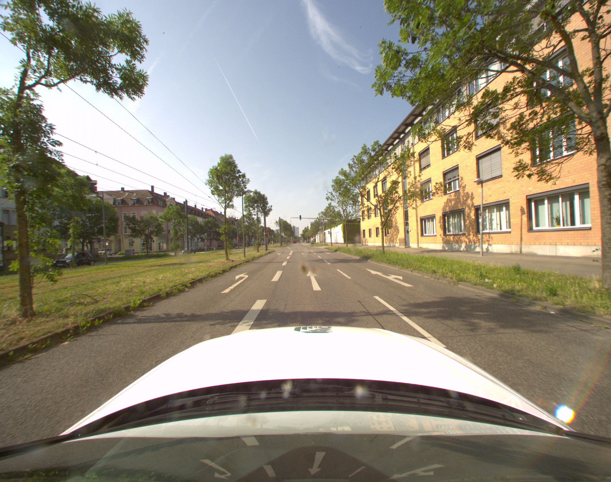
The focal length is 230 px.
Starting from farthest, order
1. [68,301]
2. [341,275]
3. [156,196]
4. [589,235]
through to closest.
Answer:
[156,196], [589,235], [341,275], [68,301]

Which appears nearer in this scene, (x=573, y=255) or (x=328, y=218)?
(x=573, y=255)

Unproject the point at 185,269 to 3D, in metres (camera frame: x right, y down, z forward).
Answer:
(-6.46, 1.53, 11.93)

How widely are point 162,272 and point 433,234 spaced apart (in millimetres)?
22052

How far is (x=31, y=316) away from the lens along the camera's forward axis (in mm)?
4281

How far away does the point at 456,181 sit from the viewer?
20.8 metres

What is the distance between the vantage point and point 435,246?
855 inches

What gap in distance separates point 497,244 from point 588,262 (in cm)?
662

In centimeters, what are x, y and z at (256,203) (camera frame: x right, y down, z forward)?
(-750, -501, 3212)

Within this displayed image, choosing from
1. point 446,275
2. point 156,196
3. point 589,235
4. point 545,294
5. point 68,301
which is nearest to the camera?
point 545,294

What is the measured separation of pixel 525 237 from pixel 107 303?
18.8 m

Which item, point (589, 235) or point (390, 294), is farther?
point (589, 235)

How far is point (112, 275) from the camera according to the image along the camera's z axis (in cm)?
1125

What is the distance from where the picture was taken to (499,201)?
14.7m

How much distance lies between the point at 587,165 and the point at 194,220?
6488cm

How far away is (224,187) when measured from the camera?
53.7 feet

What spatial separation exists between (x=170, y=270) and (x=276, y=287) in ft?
24.8

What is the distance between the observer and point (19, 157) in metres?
4.41

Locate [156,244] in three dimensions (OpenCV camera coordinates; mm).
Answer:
(-40116, 1324, 59858)

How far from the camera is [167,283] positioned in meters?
7.64

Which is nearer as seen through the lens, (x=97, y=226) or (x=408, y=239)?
(x=408, y=239)

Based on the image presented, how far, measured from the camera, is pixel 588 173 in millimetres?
10164

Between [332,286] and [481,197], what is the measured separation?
1502 cm
